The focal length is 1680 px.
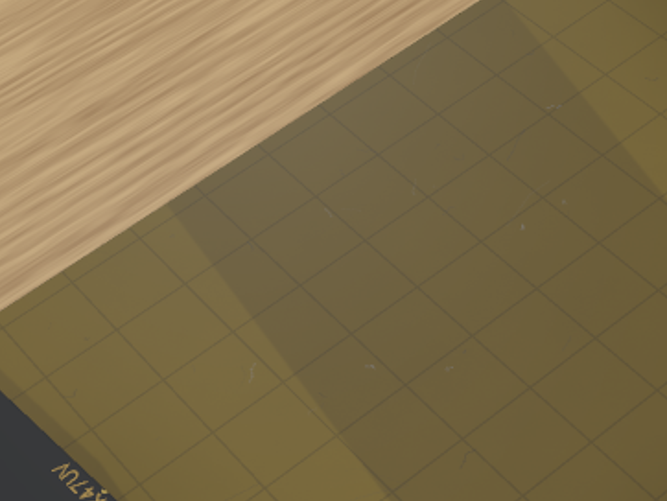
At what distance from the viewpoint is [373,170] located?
497 mm

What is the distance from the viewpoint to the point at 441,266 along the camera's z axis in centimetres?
47.0

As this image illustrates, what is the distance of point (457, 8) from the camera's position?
161.9 centimetres

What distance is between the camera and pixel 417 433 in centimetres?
43.5
